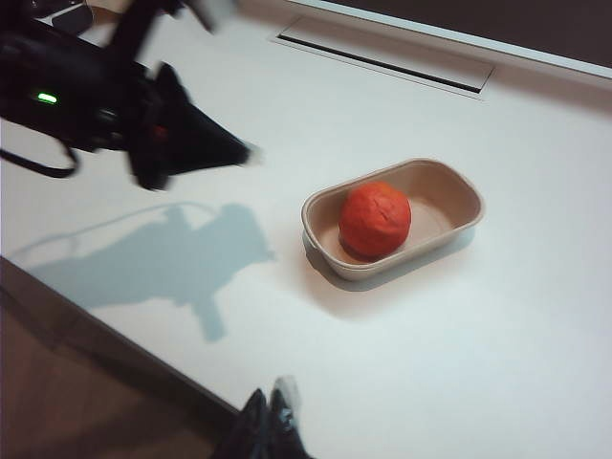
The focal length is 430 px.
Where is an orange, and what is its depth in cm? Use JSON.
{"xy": [375, 214], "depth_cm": 42.4}
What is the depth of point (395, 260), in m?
0.413
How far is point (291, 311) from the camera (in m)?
0.429
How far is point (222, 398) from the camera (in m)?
0.377
